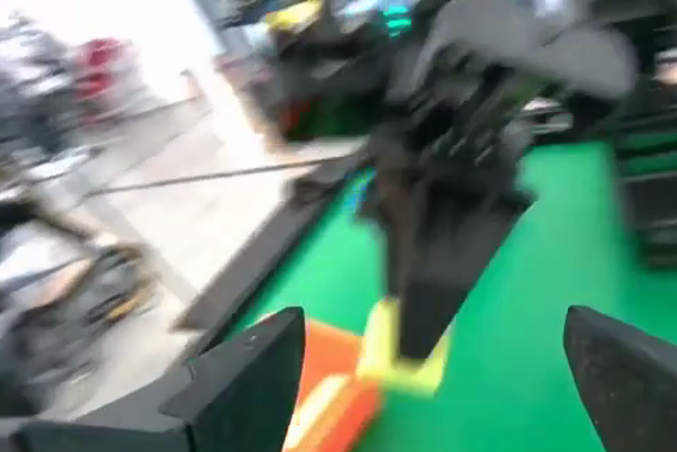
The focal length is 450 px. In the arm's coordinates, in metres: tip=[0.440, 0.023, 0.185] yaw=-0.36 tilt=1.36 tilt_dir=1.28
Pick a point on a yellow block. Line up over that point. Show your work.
Yellow block: at (411, 377)
Spot straight below the gripper: below the image
Gap right in the image ~ -0.022 m
Gap up in the image ~ 0.045 m
Image right, in the arm's axes = (cos(yaw), sin(yaw)) = (cos(-0.36), sin(-0.36)) = (0.936, -0.352)
Image up, in the arm's axes = (-sin(yaw), cos(yaw)) = (0.352, 0.936)
Move = gap right * image right + gap up * image up = -0.022 * (0.936, -0.352) + 0.045 * (0.352, 0.936) = (-0.005, 0.050) m
Goal = tip + move = (0.440, 0.023) + (-0.005, 0.050) = (0.435, 0.073) m
Length of the move = sqrt((-0.005)**2 + 0.050**2) = 0.050 m
Already lined up (within 0.02 m)? 0.050 >= 0.02, so no
